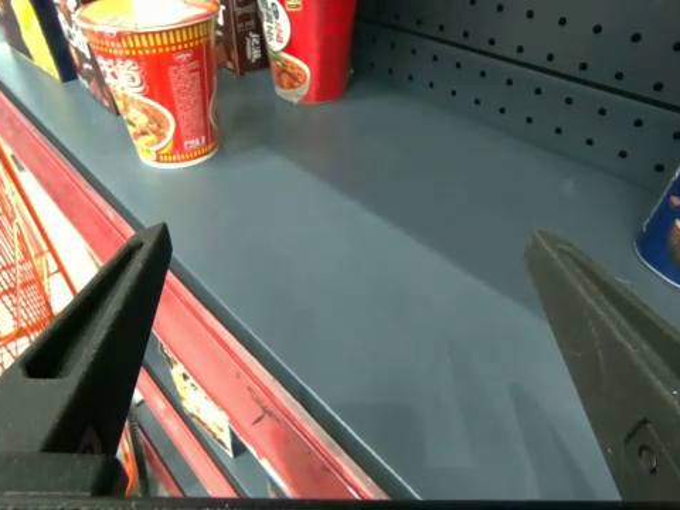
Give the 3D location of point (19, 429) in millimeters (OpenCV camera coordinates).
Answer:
(-47, 26, 65)

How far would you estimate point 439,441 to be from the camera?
0.742 feet

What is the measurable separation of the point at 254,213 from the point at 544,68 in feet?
0.834

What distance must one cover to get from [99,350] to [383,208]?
0.939 feet

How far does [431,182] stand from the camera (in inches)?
14.73

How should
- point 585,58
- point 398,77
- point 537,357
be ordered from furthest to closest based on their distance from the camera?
point 398,77
point 585,58
point 537,357

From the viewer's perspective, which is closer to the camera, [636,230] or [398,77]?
[636,230]

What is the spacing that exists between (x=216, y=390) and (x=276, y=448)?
0.056 m

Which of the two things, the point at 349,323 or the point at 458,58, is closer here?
the point at 349,323

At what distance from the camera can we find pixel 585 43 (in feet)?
1.107

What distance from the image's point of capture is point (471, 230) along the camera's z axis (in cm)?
33.4

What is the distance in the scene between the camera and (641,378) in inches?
3.24

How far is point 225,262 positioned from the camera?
309 mm

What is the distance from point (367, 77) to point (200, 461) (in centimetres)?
55.3

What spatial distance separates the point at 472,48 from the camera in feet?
1.338

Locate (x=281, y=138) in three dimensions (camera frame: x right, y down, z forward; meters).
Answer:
(-0.055, -0.108, 0.424)

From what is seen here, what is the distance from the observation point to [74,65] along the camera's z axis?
0.504 m
